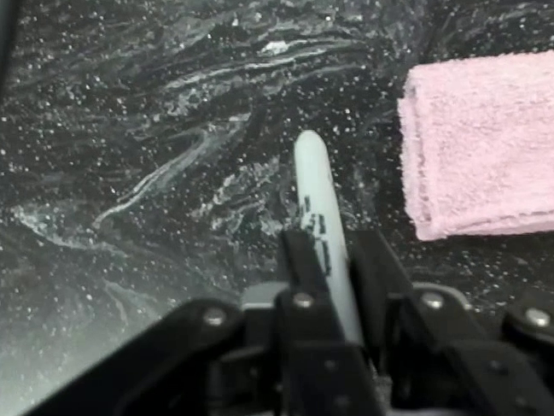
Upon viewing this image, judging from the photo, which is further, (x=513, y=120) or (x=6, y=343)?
(x=6, y=343)

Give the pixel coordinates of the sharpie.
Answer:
[318,172]

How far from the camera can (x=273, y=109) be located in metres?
0.312

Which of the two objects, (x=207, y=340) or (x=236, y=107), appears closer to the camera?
(x=207, y=340)

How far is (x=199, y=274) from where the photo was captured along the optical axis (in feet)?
1.085

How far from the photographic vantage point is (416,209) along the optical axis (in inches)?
11.29

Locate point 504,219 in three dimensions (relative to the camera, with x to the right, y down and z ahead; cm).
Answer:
(9.8, 0.5, 28.3)

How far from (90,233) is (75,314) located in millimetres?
48

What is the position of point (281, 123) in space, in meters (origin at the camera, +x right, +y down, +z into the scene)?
(0.002, -0.042, 0.313)

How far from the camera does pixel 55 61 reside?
1.056 feet

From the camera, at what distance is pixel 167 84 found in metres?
0.317

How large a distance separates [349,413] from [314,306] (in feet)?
0.128

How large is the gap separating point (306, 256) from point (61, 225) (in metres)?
0.224

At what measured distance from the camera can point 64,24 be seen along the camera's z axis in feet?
1.044

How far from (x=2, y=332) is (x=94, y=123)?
0.448ft

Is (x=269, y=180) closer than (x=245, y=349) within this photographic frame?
No

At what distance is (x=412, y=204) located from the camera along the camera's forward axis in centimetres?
28.8

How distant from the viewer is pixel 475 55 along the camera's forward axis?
0.297 m

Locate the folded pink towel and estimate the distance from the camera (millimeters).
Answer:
(515, 135), 278 millimeters
